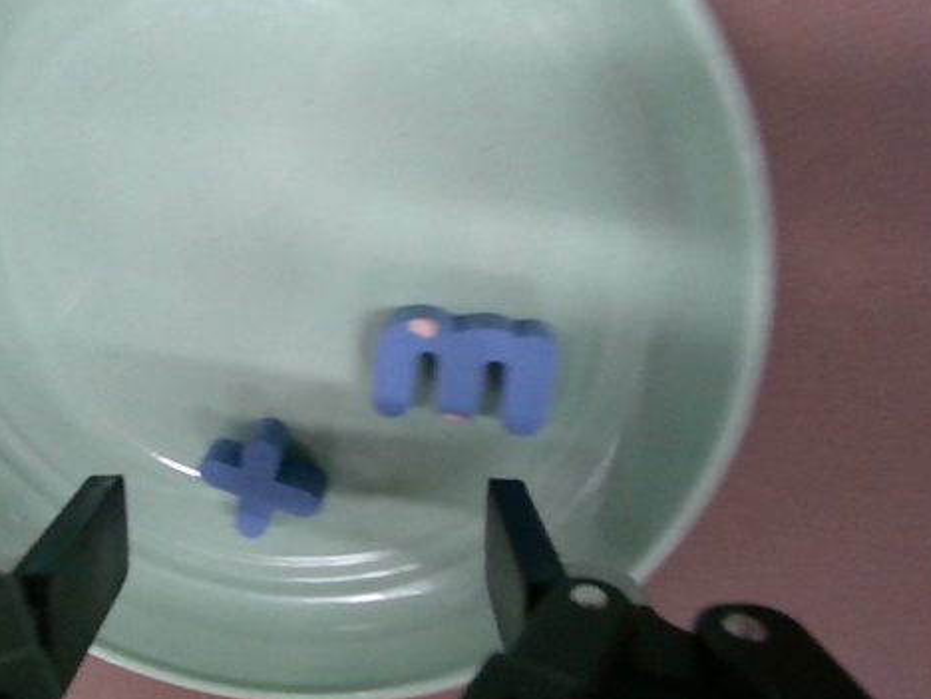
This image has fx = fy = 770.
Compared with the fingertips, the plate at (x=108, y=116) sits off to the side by 4 centimeters to the left.
